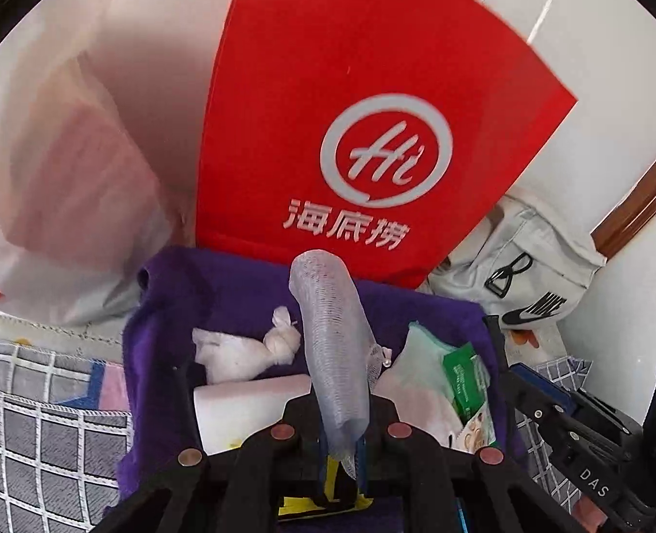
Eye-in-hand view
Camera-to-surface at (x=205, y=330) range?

approximately 21.2 centimetres

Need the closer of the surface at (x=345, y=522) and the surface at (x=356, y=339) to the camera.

the surface at (x=356, y=339)

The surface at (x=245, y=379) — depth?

approximately 19.6 centimetres

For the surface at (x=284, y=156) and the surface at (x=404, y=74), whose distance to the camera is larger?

the surface at (x=284, y=156)

